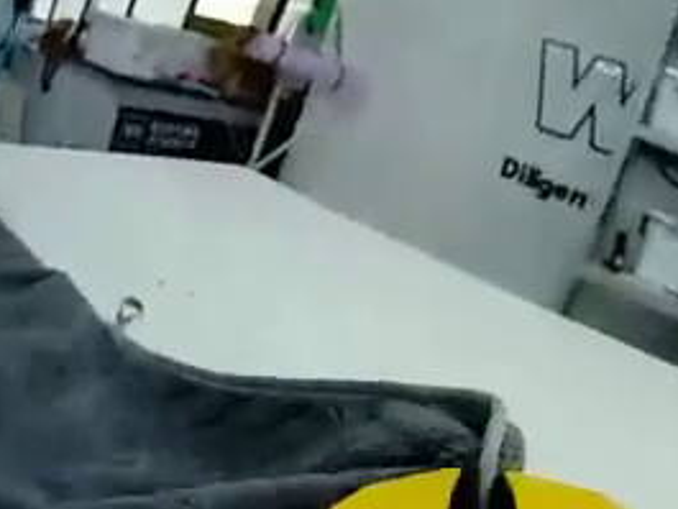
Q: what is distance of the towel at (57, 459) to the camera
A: 0.25 m
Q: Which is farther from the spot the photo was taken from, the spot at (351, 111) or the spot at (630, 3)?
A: the spot at (351, 111)
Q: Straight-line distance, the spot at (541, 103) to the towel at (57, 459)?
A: 2.60 m
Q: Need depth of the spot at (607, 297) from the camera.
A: 2.24 m
